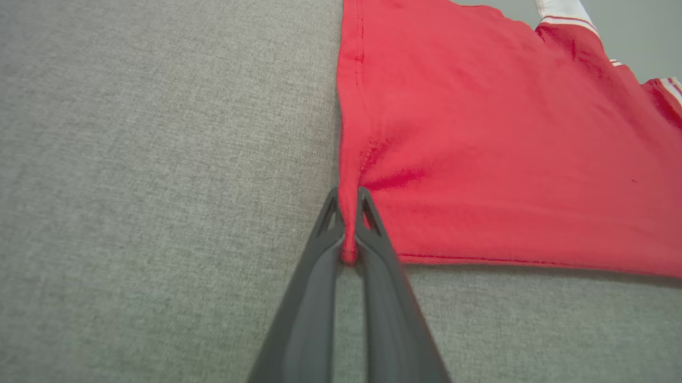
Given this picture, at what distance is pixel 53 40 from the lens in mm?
131

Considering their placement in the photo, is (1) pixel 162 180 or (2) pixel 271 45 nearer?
(1) pixel 162 180

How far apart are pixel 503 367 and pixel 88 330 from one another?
0.507 feet

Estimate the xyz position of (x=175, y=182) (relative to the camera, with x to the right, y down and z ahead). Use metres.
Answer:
(-0.068, -0.004, 0.112)

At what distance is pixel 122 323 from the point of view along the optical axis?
0.088 meters

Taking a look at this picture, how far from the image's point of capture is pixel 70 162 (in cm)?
10.4

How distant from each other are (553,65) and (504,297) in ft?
0.837

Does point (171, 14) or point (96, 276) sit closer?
point (96, 276)

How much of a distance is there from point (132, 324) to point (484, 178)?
6.83 inches

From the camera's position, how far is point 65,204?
97 millimetres

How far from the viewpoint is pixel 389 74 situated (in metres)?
0.183

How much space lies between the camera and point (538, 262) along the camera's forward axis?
137 millimetres

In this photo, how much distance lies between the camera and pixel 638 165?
8.00 inches

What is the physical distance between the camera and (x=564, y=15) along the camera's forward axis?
319 mm

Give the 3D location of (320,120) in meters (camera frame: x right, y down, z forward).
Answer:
(-0.010, -0.039, 0.146)

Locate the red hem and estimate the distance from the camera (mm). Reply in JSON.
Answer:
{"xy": [494, 261], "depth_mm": 131}

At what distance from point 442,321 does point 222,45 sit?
0.188m
